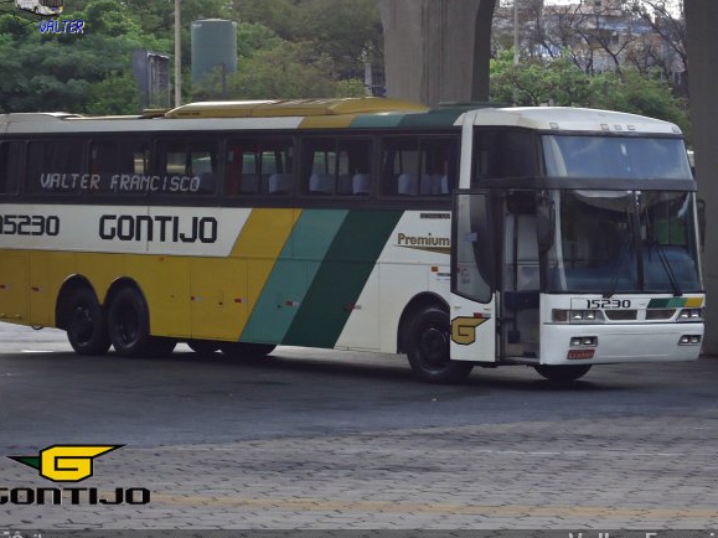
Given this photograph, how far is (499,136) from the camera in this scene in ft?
69.4

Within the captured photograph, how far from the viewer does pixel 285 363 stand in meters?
25.4

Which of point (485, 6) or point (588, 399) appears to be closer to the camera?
point (588, 399)

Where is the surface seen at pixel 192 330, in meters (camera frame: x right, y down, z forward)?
(-2.21, 0.82, 24.77)

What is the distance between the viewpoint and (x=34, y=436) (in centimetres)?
1536

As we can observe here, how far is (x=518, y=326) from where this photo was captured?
68.3ft

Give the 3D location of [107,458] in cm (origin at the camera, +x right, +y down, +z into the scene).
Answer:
(-186, 139, 1375)

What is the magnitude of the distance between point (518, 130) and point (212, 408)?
5.05m

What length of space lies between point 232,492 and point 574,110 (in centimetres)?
1067

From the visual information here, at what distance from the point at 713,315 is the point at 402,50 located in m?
7.44

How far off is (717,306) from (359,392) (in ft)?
27.7

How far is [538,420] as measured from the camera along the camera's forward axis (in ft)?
56.6

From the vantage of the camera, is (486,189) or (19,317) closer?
(486,189)

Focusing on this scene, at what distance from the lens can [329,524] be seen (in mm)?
10483

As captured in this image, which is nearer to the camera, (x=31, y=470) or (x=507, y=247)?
(x=31, y=470)

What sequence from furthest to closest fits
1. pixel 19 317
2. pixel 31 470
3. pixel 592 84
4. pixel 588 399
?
pixel 592 84 > pixel 19 317 > pixel 588 399 > pixel 31 470

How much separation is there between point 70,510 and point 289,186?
506 inches

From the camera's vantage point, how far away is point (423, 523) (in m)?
10.5

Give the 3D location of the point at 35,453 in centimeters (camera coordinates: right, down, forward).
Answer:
(-246, 140, 1419)

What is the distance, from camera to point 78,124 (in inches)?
1052

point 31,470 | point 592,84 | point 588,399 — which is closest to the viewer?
point 31,470

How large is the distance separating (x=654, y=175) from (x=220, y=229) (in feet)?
19.6

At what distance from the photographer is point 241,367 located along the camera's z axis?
24.7 meters
